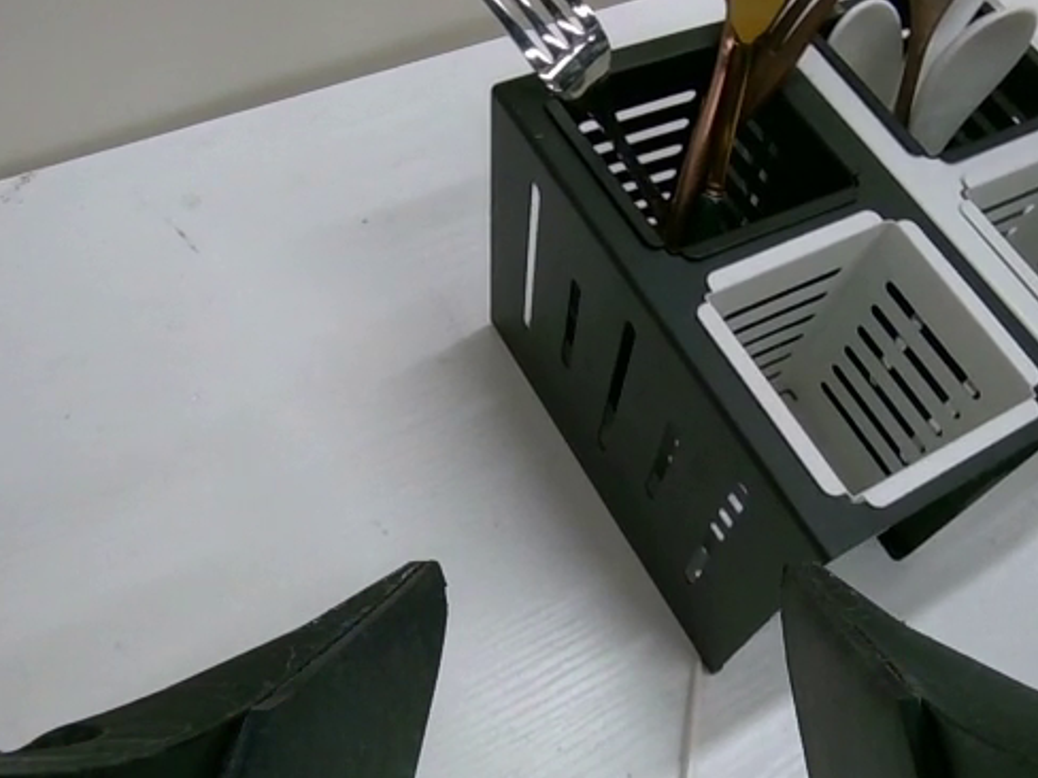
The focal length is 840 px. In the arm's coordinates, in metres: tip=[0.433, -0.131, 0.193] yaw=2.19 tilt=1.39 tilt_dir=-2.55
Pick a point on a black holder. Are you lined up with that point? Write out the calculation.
Black holder: pixel (615, 373)
Where the gripper would land if it went straight down: (554, 763)
Offset right in the picture ≈ 0.012 m
Offset up in the picture ≈ 0.111 m
Picture right, in the arm's axes = (cos(yaw), sin(yaw)) = (cos(2.19), sin(2.19)) = (-0.580, 0.814)
Picture up, in the arm's axes = (-sin(yaw), cos(yaw)) = (-0.814, -0.580)
Move = offset right * picture right + offset up * picture up = 0.012 * (-0.580, 0.814) + 0.111 * (-0.814, -0.580) = (-0.097, -0.055) m
Target = tip + move = (0.433, -0.131) + (-0.097, -0.055) = (0.336, -0.186) m
Distance to move = sqrt((-0.097)^2 + (-0.055)^2) = 0.112 m
Lined up (within 0.02 m)? 0.112 >= 0.02, so no
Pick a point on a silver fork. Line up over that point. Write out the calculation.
Silver fork: pixel (532, 18)
Where the gripper would land if it went straight down: (554, 763)
Offset right in the picture ≈ -0.023 m
Offset up in the picture ≈ 0.197 m
Picture right, in the arm's axes = (cos(yaw), sin(yaw)) = (cos(2.19), sin(2.19)) = (-0.580, 0.814)
Picture up, in the arm's axes = (-sin(yaw), cos(yaw)) = (-0.814, -0.580)
Move = offset right * picture right + offset up * picture up = -0.023 * (-0.580, 0.814) + 0.197 * (-0.814, -0.580) = (-0.147, -0.133) m
Target = tip + move = (0.433, -0.131) + (-0.147, -0.133) = (0.286, -0.264) m
Distance to move = sqrt((-0.147)^2 + (-0.133)^2) = 0.198 m
Lined up to begin with (within 0.02 m)? 0.198 >= 0.02, so no
